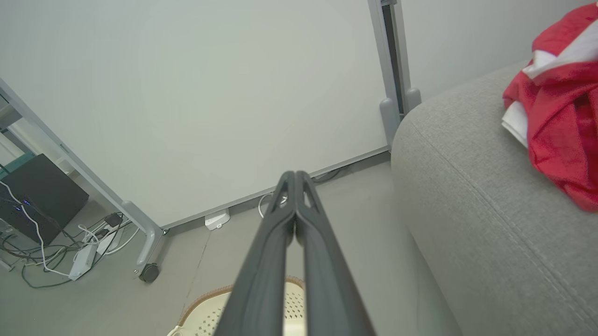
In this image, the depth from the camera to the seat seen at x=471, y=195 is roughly 23.5 cm.
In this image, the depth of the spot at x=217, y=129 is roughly 69.4 cm.
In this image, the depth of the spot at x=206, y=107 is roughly 65.4 cm.
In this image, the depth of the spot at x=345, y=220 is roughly 69.6 cm.
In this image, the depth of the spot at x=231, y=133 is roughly 70.5 cm.
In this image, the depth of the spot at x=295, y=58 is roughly 59.6 cm.
